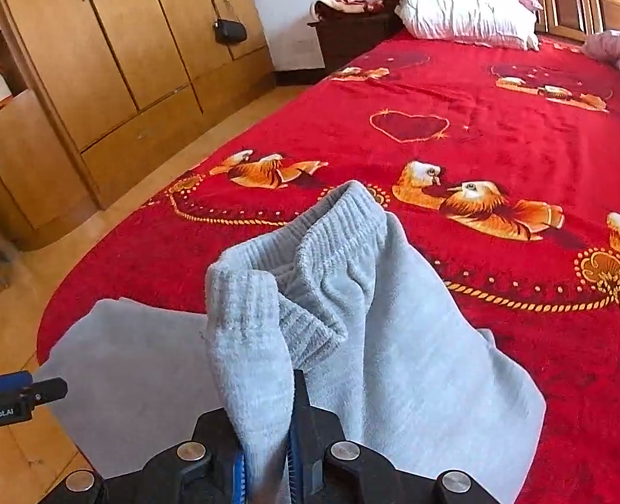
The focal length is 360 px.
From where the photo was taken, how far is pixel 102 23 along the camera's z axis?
1310 mm

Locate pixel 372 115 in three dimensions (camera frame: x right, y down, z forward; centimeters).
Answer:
(11.9, -25.4, 63.3)

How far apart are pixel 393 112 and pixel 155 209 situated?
457 mm

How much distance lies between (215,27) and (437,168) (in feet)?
6.925

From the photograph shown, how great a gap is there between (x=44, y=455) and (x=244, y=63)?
2426mm

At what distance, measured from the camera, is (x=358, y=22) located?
1564 millimetres

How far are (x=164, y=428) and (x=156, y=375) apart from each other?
0.053 m

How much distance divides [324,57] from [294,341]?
2.056 metres

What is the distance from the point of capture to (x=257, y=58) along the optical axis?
7.563 ft

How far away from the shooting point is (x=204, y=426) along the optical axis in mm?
83

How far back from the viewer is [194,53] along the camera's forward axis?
1846 millimetres

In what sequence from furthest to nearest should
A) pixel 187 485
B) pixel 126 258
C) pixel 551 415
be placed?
pixel 126 258 → pixel 551 415 → pixel 187 485

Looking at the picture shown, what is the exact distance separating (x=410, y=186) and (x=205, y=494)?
0.410m

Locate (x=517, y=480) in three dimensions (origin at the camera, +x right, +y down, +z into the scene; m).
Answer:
(0.133, 0.132, 0.160)

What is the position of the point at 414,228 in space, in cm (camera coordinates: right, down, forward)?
(10.8, -2.5, 36.3)

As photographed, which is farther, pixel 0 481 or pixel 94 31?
pixel 94 31

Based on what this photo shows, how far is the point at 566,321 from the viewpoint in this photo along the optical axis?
24.2cm

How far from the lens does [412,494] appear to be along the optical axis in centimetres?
6.4

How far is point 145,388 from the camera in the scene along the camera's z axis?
265mm

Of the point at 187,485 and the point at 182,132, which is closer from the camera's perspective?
the point at 187,485

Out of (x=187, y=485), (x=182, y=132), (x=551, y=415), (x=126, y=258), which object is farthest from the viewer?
(x=182, y=132)

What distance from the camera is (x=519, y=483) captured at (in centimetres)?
16.0
